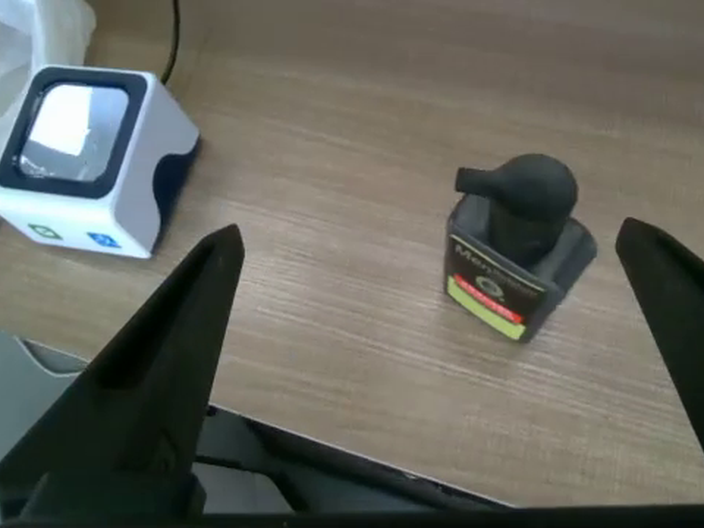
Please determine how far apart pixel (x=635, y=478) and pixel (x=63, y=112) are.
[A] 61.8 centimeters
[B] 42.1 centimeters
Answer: [B]
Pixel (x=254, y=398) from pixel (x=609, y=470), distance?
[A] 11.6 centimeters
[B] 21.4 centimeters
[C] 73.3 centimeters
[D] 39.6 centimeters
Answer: [B]
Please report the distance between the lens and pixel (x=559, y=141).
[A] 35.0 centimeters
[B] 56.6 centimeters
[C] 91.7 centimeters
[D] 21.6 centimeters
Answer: [A]
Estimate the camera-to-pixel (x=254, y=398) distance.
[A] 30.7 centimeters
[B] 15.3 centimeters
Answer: [A]
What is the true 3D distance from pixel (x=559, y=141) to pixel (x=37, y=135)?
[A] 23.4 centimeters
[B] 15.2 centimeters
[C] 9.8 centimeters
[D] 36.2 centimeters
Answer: [D]
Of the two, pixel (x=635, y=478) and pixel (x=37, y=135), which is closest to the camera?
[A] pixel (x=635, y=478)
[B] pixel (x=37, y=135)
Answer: [A]
